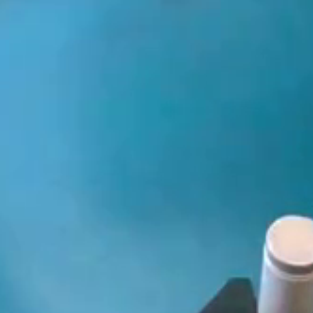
estimated depth of the blue bin seen at (34,86) = 151 millimetres
farther-by the surface at (177,189) vs the small white stick seen at (291,283) = 70 millimetres
lens-to-surface at (149,225) distance = 151 millimetres
the surface at (61,37) depth value = 147 millimetres
the surface at (146,68) depth = 145 millimetres
depth at the surface at (202,123) = 144 millimetres
the surface at (304,29) depth value = 135 millimetres
point-to-point distance the small white stick seen at (291,283)–the blue bin seen at (34,86) = 93 millimetres
